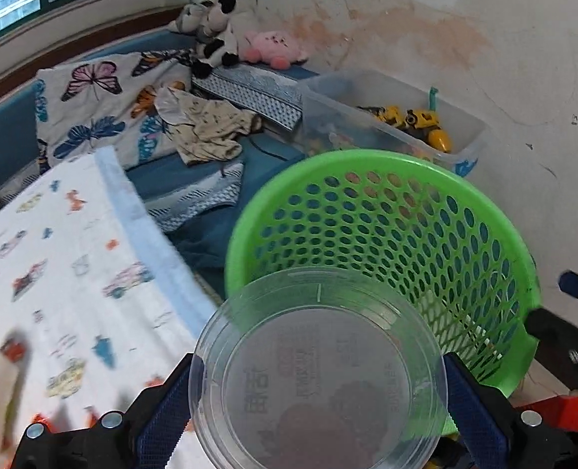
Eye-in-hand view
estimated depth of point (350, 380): 10.5 cm
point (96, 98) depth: 79.0 cm
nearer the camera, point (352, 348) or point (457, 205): Point (352, 348)
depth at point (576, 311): 61.9 cm
